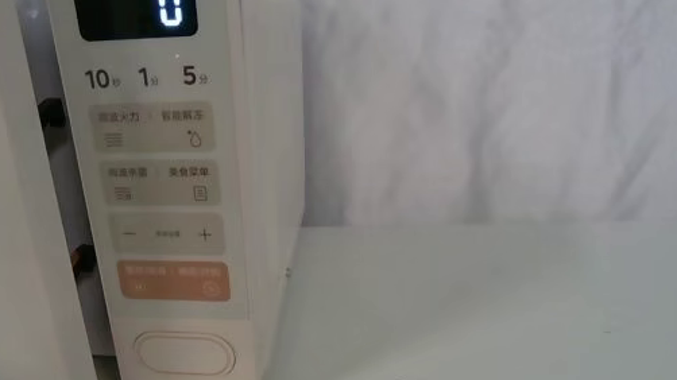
Q: Can you estimate how long the button at [167, 352] is?
1: 3.2 cm
2: 1.8 cm
3: 5.6 cm
4: 9.8 cm
A: 3
Q: Given the button at [167, 352] and the display at [140, 7], return the one closer to the camera.
1: the display
2: the button
A: 1
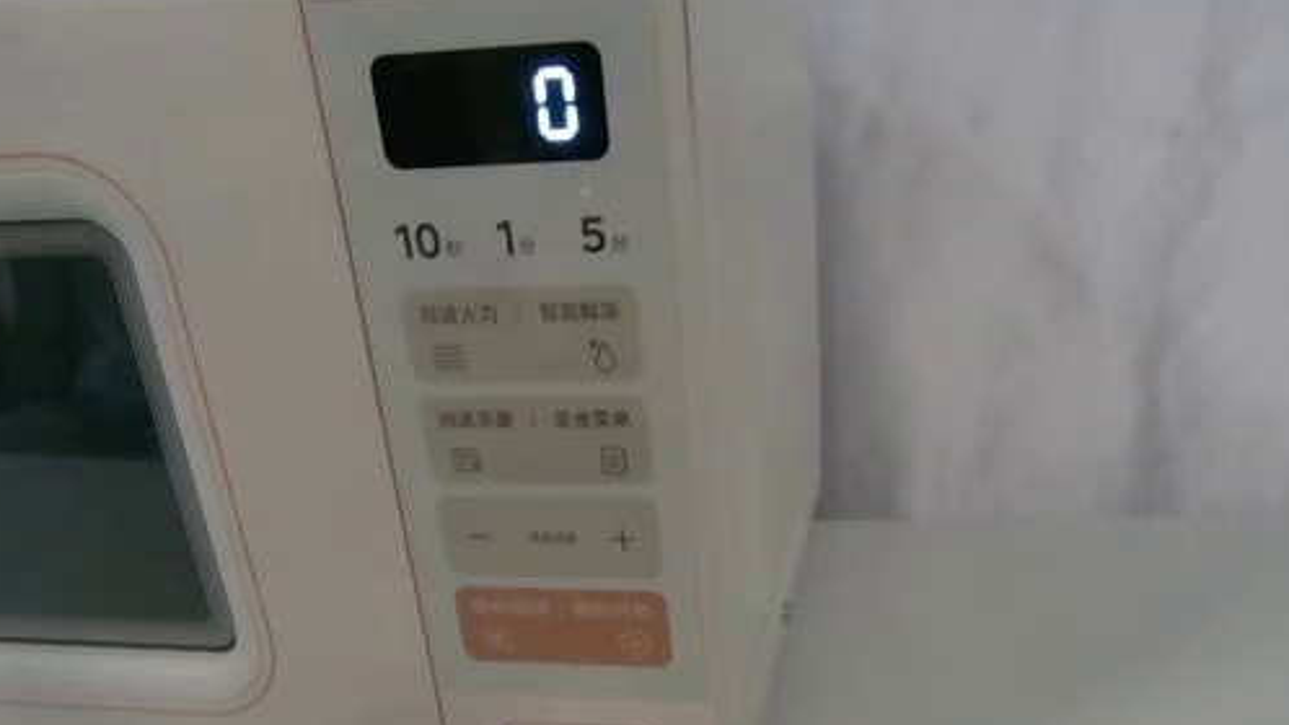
Q: Can you estimate how long the display at [477, 107] is?
1: 5.1 cm
2: 8.0 cm
3: 12.5 cm
A: 1
